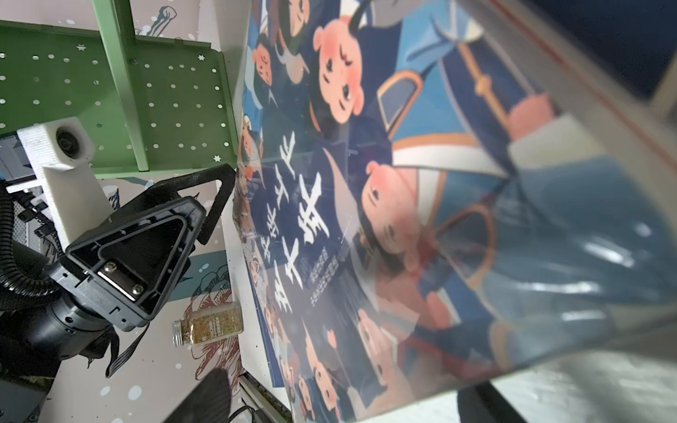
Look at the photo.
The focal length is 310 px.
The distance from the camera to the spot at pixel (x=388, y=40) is 8 cm.
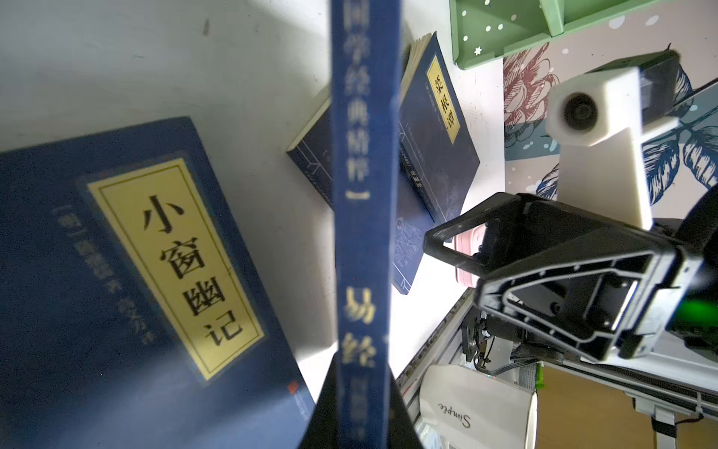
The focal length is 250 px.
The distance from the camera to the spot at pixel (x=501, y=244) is 19 cm.
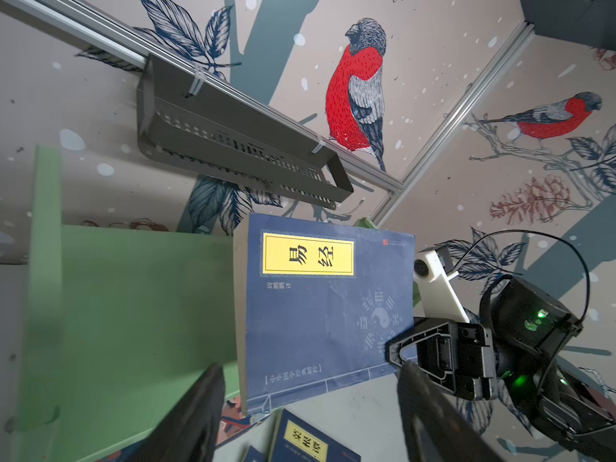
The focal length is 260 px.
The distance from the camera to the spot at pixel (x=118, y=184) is 49 cm.
